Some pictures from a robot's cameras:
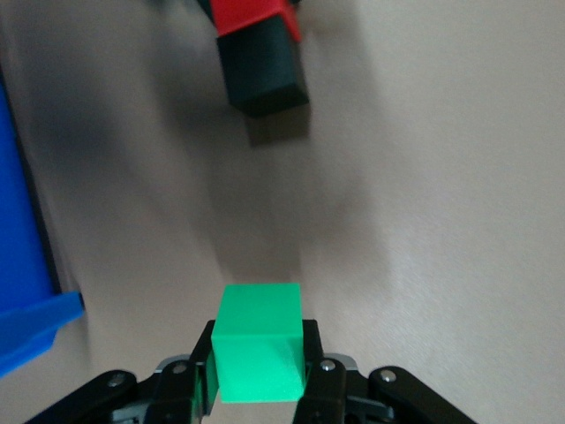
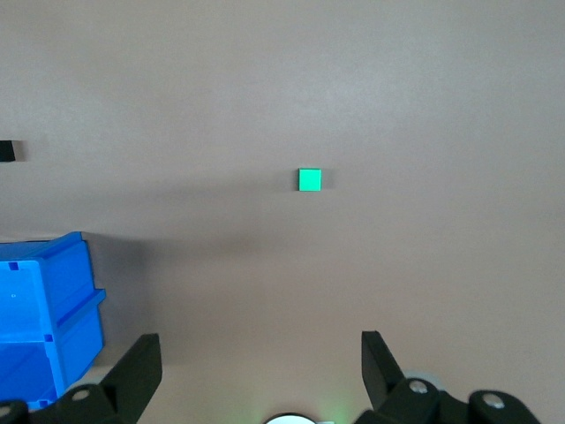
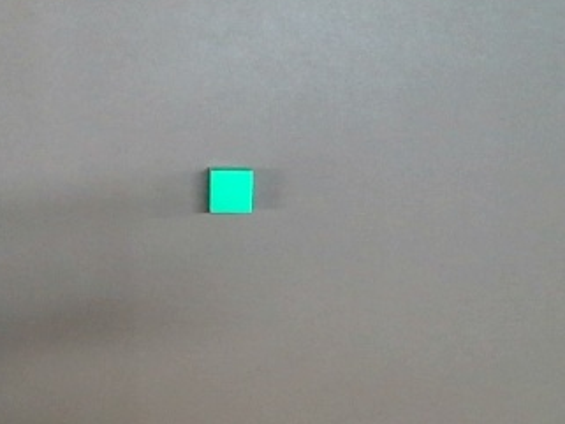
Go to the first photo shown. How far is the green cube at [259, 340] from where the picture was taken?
12.5 cm.
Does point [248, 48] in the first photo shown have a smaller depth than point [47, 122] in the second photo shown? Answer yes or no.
Yes.
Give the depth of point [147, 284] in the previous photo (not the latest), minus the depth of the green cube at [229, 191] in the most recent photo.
9.0 cm.
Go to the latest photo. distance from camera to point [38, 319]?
59.8 cm.
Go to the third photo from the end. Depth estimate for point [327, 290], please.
20.2 cm.
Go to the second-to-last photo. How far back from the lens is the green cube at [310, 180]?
56.0 cm.
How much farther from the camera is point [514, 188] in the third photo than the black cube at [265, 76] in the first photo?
46.5 cm.
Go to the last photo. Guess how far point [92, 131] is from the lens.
57.6 cm.
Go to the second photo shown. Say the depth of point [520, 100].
55.6 cm.
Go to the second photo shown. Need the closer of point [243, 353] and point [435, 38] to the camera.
Point [435, 38].
